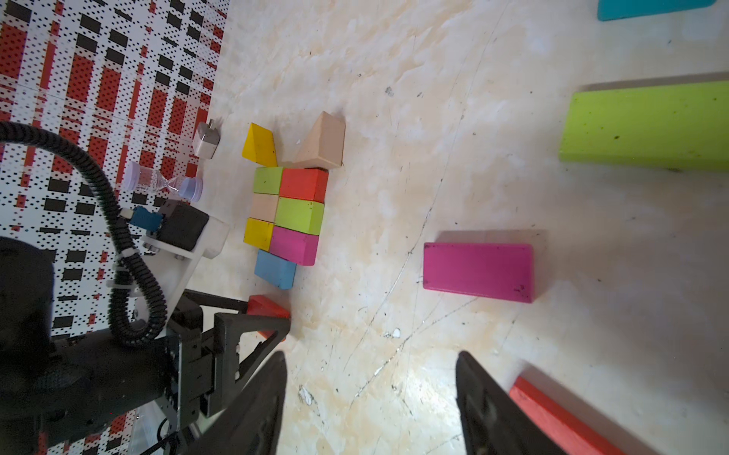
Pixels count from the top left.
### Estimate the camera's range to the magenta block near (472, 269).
Maybe 147 mm.

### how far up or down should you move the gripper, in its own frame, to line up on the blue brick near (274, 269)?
For the arm to point straight at the blue brick near (274, 269), its up/down shift in the end effector's frame is 75 mm down.

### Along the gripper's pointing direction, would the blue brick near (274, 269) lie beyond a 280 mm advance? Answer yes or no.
no

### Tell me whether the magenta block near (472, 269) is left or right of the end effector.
I'd say right.

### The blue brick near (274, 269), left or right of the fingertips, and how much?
For the blue brick near (274, 269): 100 mm to the left.

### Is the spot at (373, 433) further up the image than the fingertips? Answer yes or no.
No.

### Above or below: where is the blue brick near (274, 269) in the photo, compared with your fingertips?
In the photo, the blue brick near (274, 269) is above the fingertips.

